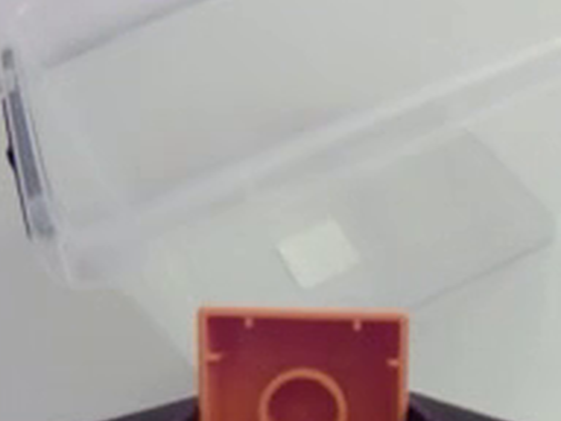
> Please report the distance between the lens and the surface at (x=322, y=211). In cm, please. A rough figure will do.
The depth is 26 centimetres.
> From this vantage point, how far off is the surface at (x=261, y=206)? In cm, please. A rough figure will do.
Estimated at 21 centimetres.
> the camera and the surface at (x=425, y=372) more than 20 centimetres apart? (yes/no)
yes
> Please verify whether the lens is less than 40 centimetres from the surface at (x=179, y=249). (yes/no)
yes
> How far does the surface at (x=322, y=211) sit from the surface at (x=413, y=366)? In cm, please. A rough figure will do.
Somewhere around 12 centimetres.
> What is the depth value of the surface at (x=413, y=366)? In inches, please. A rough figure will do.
Around 13 inches.
